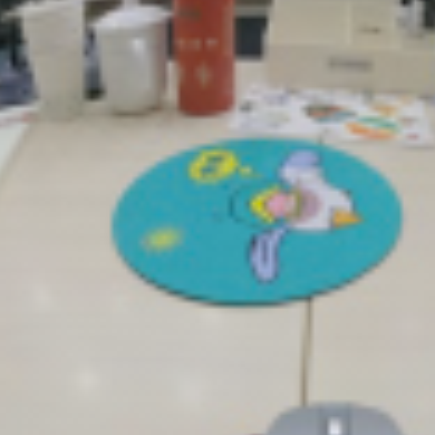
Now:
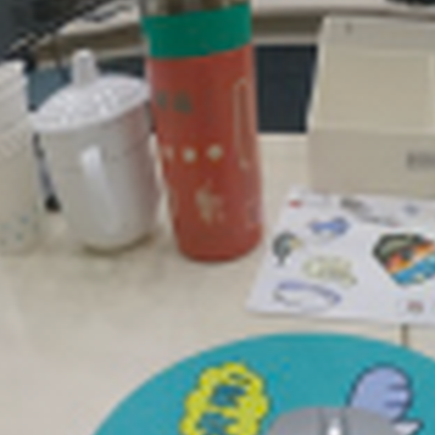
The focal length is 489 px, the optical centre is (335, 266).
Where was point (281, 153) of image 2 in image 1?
[245, 68]
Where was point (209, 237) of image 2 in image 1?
[203, 95]
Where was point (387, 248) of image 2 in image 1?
[312, 109]
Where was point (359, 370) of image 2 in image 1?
[291, 151]
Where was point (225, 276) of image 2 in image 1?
[210, 121]
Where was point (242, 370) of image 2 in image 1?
[223, 151]
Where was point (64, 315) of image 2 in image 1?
[107, 141]
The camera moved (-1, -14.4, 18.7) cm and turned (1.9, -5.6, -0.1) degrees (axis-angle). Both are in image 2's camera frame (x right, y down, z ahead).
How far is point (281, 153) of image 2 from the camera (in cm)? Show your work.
In image 1: (245, 68)
Lens distortion: too large to triangulate
Depth by eye ≈ 46.0 cm
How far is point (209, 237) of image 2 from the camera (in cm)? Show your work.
In image 1: (203, 95)
Lens distortion: too large to triangulate
Depth by eye ≈ 31.0 cm
